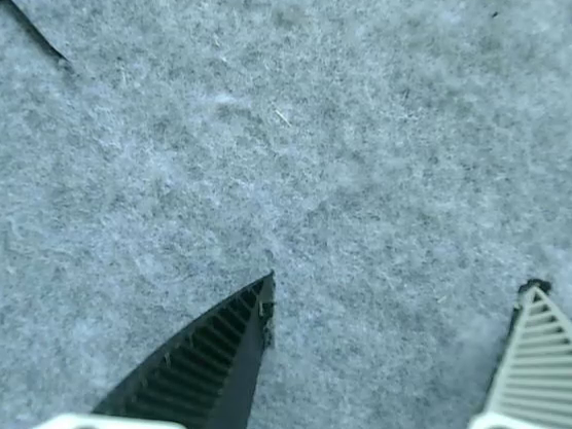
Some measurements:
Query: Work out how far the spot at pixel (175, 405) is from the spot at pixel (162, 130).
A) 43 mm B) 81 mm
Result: B) 81 mm
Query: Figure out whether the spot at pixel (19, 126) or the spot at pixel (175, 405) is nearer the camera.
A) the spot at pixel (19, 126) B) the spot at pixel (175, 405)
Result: B) the spot at pixel (175, 405)
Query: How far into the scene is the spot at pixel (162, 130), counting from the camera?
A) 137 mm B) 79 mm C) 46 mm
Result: A) 137 mm
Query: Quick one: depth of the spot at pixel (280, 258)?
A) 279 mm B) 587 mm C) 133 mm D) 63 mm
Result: C) 133 mm
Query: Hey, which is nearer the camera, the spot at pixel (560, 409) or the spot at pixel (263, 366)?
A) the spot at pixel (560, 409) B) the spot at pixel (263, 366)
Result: A) the spot at pixel (560, 409)
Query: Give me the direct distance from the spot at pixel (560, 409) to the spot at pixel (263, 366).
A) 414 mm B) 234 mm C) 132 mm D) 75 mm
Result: D) 75 mm
